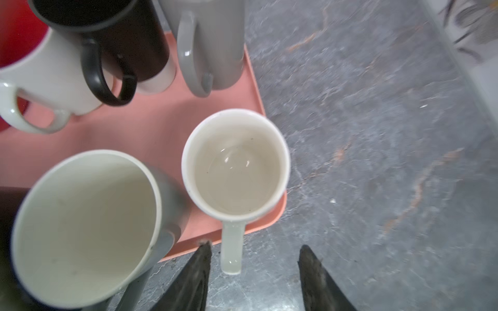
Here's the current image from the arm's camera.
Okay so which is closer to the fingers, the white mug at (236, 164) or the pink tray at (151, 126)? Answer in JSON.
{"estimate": "white mug"}
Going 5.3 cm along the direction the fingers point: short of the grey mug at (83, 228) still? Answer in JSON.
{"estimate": false}
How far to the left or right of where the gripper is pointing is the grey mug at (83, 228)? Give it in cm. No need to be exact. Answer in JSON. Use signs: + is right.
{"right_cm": -12}
